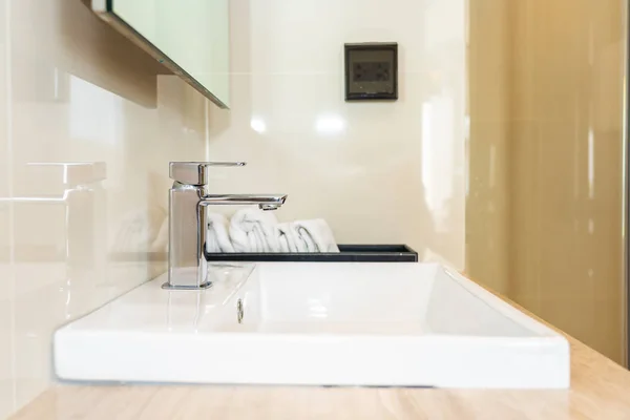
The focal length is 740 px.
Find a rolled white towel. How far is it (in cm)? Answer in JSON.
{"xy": [307, 236], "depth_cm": 111.4}
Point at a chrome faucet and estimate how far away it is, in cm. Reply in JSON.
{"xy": [196, 221], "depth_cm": 89.7}
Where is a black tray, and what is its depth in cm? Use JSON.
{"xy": [331, 257], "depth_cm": 106.4}
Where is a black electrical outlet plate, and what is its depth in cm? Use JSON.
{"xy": [371, 70], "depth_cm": 123.8}
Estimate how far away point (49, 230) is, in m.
0.705
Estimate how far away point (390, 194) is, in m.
1.259
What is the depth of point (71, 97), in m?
0.744
